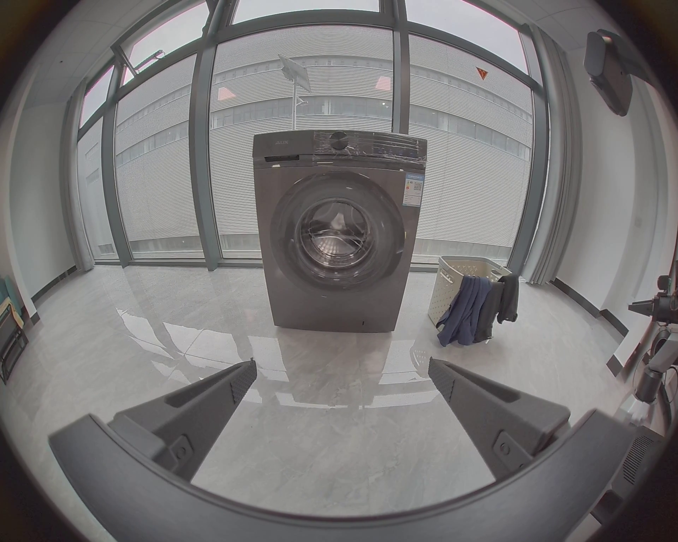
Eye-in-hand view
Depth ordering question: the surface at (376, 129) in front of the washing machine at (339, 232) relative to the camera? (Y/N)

N

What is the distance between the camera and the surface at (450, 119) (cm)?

I'd say 101 centimeters.

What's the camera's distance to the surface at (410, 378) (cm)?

Its depth is about 63 centimeters.

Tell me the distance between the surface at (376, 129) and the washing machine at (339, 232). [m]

0.97 meters

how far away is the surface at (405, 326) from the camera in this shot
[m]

I'd estimate 0.90 meters.

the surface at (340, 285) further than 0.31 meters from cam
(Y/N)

Y

